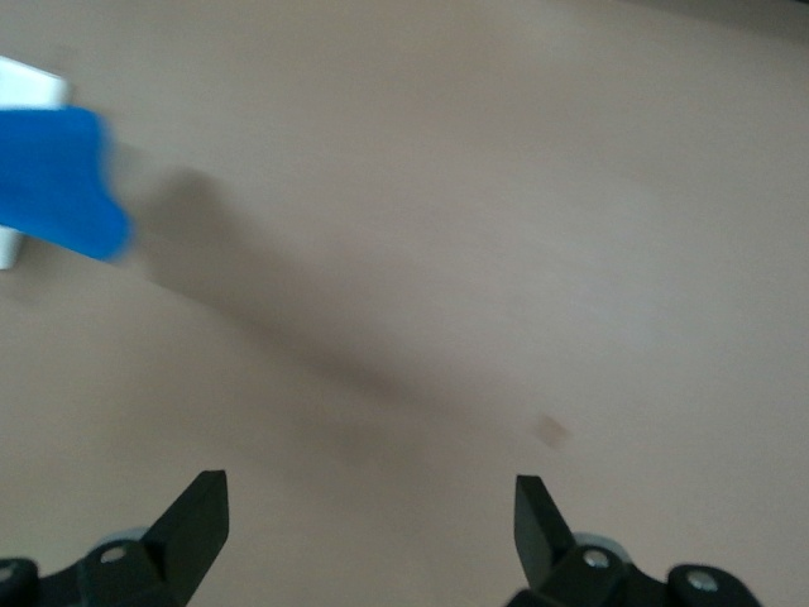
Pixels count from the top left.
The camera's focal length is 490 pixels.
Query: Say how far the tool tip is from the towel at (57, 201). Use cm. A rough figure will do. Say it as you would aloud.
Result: Thirty-eight centimetres
